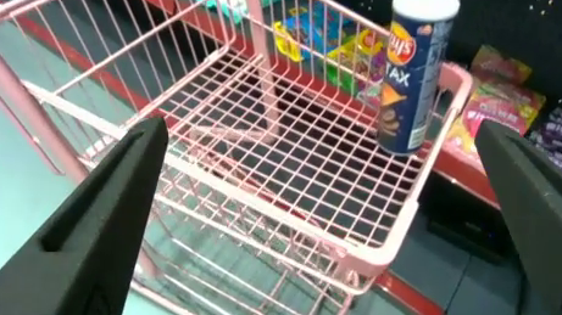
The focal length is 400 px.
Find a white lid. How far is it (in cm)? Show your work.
Location: (429, 4)
Edges: (393, 4), (458, 4)
Apparent span = 458 − 393 = 65 px
Actual span ≈ 6.8 cm
Depth = focal length × actual span / apparent span = 400 × 6.8 / 65 = 41.8 cm
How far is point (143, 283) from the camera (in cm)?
94.9
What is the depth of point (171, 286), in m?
0.968
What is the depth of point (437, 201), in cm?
104.5
